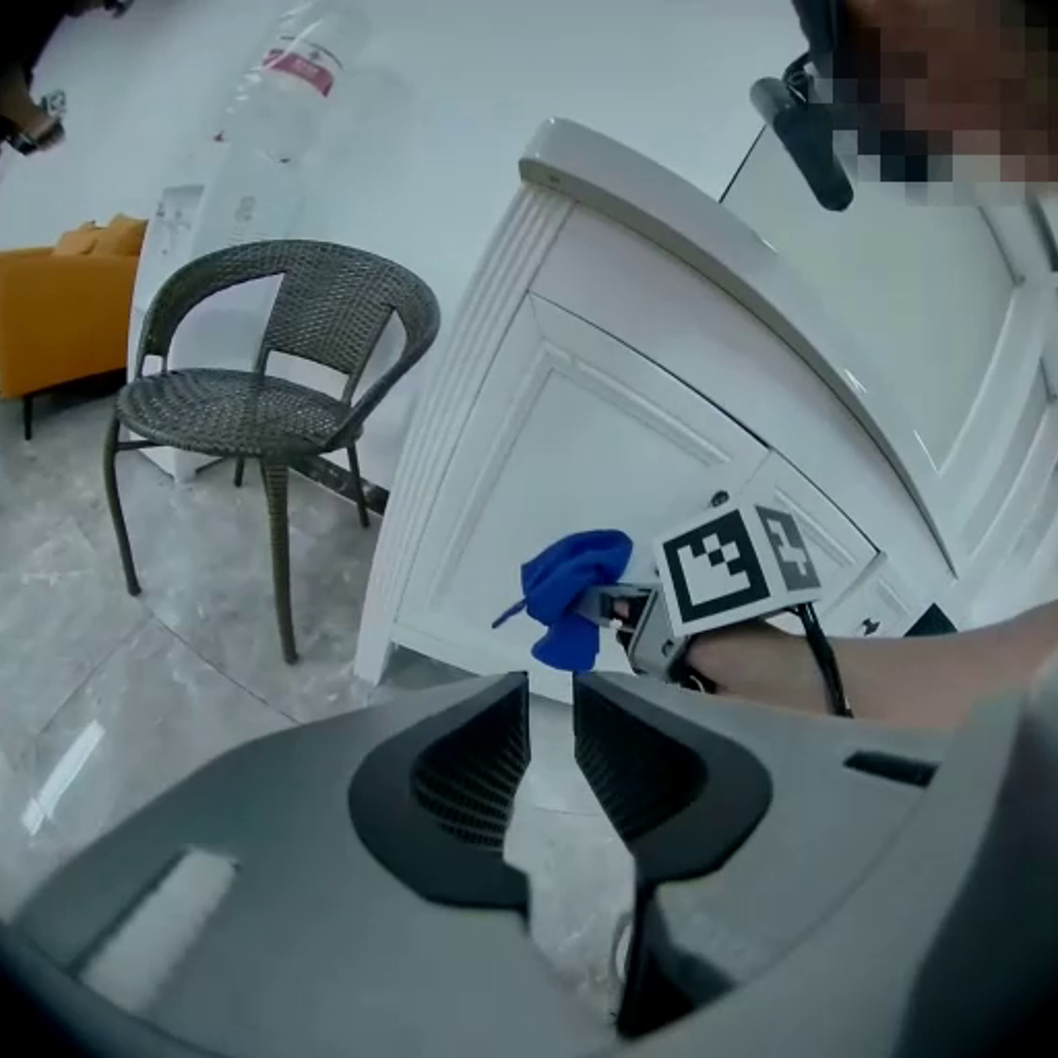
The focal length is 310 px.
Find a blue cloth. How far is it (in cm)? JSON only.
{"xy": [573, 563], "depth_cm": 27.0}
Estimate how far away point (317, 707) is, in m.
0.422
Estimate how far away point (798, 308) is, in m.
0.204
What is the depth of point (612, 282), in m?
0.230
